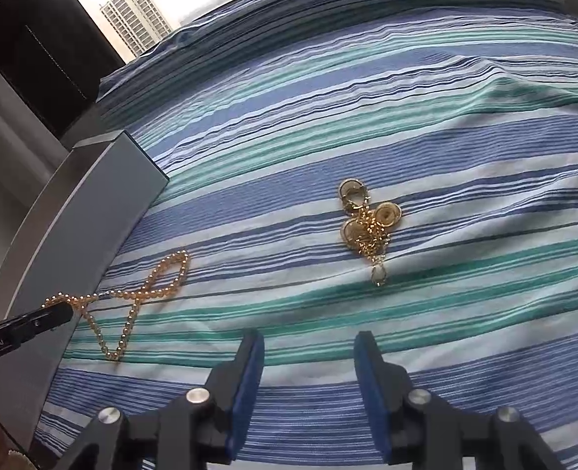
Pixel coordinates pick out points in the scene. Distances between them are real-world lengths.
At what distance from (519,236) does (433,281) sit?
0.073 meters

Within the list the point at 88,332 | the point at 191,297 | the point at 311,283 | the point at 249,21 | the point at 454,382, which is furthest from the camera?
the point at 249,21

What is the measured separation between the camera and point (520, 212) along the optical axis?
167 millimetres

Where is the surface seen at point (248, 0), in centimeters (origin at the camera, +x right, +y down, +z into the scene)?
(-9.8, -52.3, 52.5)

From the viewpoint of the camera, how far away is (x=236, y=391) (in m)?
0.080

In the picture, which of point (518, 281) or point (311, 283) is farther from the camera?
point (311, 283)

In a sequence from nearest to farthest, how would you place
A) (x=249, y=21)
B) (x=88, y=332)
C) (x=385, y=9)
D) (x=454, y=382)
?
1. (x=454, y=382)
2. (x=88, y=332)
3. (x=385, y=9)
4. (x=249, y=21)

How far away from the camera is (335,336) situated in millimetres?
185

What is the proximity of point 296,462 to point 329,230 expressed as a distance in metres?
0.169

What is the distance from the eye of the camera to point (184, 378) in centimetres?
21.3

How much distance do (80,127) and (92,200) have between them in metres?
0.688

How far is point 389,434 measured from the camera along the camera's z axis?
0.208ft

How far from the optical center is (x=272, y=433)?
162mm

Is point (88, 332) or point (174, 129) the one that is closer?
point (88, 332)

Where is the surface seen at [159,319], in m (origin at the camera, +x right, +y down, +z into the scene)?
(-0.123, 0.077, 0.260)

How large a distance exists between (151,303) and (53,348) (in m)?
0.193

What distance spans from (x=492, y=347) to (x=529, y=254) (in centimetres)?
7.0

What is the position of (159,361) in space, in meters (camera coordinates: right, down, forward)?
(-0.115, 0.108, 0.232)

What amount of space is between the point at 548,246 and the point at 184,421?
0.729 feet

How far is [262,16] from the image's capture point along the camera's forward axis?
524 millimetres

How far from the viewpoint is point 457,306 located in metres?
0.161

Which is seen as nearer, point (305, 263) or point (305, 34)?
point (305, 263)

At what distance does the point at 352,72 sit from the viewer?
0.376 meters
